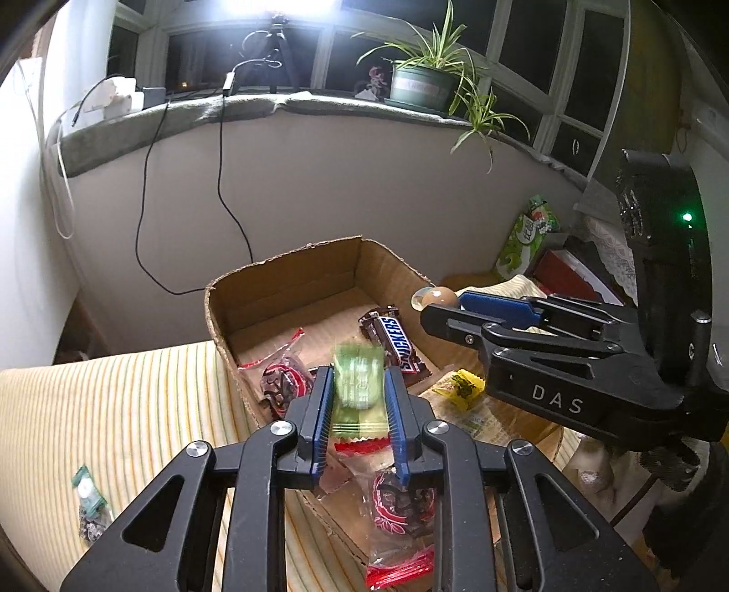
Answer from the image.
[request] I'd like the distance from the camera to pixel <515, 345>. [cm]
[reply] approximately 10 centimeters
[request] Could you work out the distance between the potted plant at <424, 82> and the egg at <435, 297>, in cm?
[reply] approximately 54 centimeters
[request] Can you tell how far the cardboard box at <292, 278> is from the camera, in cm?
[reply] approximately 25 centimeters
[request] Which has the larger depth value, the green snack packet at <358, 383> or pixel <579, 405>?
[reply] the green snack packet at <358, 383>
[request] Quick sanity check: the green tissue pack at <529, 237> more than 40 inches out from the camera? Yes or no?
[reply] no
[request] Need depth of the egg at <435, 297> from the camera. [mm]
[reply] approximately 167 millimeters
